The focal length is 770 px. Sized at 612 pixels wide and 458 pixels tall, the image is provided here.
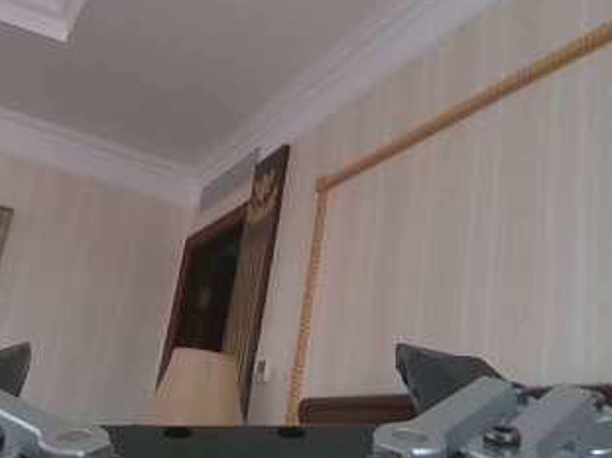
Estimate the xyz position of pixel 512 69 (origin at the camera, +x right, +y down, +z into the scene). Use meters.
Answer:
(0.516, -0.408, 2.042)

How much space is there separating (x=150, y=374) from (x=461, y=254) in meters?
2.35

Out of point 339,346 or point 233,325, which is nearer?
point 339,346

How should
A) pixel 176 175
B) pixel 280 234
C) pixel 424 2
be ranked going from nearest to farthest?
pixel 424 2 < pixel 280 234 < pixel 176 175

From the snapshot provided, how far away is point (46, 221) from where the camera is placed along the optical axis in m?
3.84

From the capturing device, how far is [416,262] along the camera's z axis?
86.10 inches

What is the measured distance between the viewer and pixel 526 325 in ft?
5.77

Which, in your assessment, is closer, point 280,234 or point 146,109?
point 280,234

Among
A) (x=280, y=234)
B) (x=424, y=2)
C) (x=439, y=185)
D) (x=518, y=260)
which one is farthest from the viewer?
(x=280, y=234)

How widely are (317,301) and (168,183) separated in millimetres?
1818

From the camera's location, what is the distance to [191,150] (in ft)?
13.16

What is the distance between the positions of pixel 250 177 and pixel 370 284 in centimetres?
131.2

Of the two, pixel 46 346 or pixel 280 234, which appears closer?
pixel 280 234

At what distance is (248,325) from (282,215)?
0.45 meters

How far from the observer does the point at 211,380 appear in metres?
2.66

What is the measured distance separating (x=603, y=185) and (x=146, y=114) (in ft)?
8.12

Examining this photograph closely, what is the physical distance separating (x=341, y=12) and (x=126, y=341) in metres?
2.07

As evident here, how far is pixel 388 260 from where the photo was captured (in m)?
2.31

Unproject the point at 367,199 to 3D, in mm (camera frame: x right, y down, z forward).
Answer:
(187, -98, 2539)

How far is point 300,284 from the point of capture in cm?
279.1

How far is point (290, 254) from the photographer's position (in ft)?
9.62

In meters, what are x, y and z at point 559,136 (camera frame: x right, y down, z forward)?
(0.559, -0.211, 1.827)

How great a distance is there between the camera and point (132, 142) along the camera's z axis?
4017 millimetres
